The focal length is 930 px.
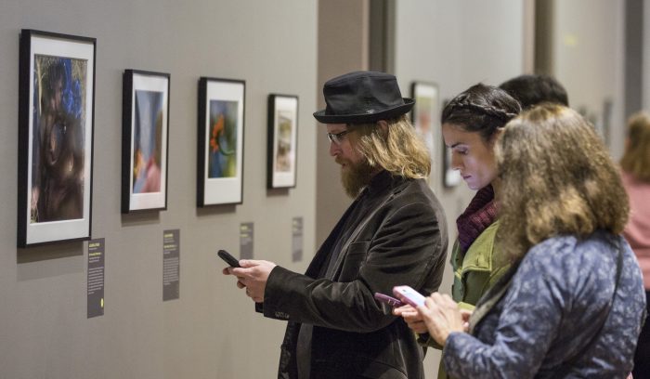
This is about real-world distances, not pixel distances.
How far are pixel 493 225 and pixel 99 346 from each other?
6.20ft

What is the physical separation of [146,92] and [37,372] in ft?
4.45

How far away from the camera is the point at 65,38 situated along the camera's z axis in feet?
12.3

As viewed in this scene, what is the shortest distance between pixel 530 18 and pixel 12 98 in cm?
802

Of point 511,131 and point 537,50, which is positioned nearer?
point 511,131

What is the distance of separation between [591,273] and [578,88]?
10847 millimetres

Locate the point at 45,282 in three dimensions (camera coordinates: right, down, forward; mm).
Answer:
(-1133, 378, 3750)

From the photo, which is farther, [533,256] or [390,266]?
[390,266]

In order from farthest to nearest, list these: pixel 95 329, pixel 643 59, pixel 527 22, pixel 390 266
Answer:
pixel 643 59
pixel 527 22
pixel 95 329
pixel 390 266

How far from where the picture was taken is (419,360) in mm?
3688

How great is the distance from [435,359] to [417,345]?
4175 mm

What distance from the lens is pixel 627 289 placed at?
2555 millimetres

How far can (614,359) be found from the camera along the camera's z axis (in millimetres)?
2533

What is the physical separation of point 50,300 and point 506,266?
1.87 m

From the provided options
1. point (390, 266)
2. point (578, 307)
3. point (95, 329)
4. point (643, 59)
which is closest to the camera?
point (578, 307)

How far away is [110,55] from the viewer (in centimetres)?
409

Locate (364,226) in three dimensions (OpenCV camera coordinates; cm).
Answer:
(15, 14, 358)

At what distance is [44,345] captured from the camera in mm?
3777

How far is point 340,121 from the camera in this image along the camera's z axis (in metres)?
3.69

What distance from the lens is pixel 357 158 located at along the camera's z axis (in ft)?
12.3

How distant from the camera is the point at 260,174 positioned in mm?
5324

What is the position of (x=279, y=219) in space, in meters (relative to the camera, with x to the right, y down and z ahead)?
(-0.27, 0.18, 5.54)

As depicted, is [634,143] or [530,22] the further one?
[530,22]
